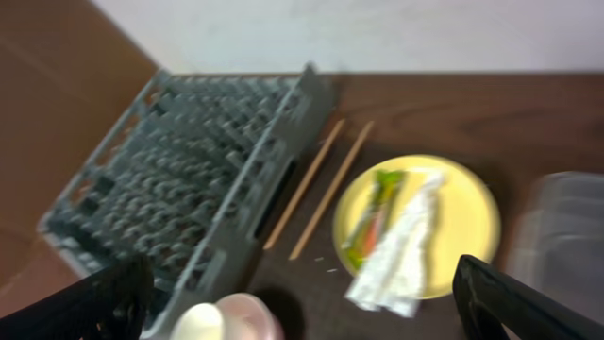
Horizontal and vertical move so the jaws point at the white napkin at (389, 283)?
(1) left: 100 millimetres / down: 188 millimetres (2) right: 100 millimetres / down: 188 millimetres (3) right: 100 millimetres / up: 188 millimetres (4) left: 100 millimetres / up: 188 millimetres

2

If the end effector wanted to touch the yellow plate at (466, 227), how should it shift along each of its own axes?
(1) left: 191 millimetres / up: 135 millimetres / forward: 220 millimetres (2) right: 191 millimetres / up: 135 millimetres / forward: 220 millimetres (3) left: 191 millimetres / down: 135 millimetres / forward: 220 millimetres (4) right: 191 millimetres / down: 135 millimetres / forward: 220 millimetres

4

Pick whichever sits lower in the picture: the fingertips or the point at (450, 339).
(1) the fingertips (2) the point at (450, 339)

2

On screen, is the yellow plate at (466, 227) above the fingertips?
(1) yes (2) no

1

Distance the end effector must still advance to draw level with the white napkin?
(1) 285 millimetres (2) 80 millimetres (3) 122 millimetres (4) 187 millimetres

4

